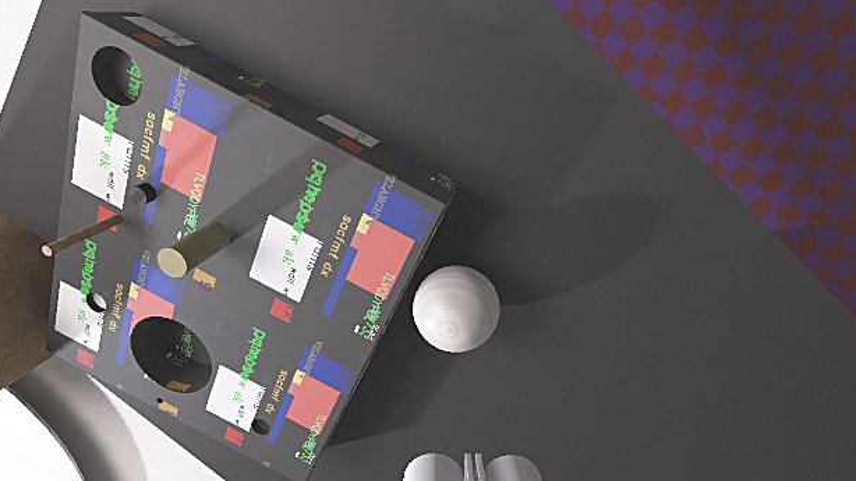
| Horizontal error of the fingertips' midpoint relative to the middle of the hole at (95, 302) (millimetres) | 237 |
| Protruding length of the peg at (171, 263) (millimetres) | 35 |
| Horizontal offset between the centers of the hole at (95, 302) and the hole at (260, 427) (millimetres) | 115 |
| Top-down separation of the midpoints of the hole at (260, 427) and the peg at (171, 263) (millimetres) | 120 |
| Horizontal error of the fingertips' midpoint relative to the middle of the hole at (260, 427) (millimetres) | 186 |
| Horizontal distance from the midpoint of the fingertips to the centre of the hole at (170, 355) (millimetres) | 207 |
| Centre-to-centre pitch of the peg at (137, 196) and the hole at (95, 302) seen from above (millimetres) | 84 |
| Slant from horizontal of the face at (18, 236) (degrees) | 90 |
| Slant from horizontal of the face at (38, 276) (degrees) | 90 |
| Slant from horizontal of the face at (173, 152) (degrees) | 0 |
